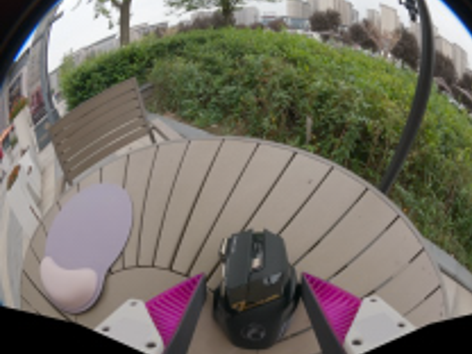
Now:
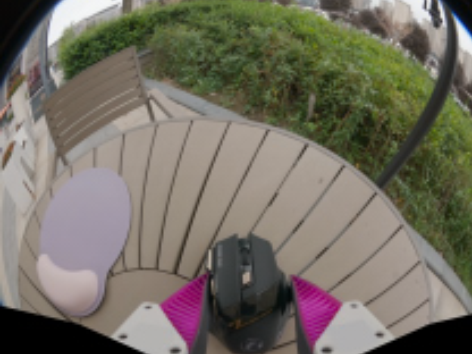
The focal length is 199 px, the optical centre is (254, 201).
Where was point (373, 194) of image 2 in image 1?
[364, 189]
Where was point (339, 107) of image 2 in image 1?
[335, 126]
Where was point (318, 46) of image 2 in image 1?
[310, 68]
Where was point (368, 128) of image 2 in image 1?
[366, 142]
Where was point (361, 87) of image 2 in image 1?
[354, 102]
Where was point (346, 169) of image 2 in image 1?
[334, 169]
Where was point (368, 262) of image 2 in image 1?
[366, 252]
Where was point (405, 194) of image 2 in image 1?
[409, 201]
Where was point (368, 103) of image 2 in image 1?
[362, 116]
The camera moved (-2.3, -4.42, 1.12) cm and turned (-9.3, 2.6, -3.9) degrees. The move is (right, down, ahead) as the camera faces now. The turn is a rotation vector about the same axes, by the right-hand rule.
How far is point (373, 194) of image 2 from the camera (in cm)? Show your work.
Match in image 1: (364, 189)
Lens distortion: too large to triangulate
Estimated depth ≈ 29.0 cm
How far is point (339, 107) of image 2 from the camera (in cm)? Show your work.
Match in image 1: (335, 126)
Lens distortion: too large to triangulate
Estimated depth ≈ 115.1 cm
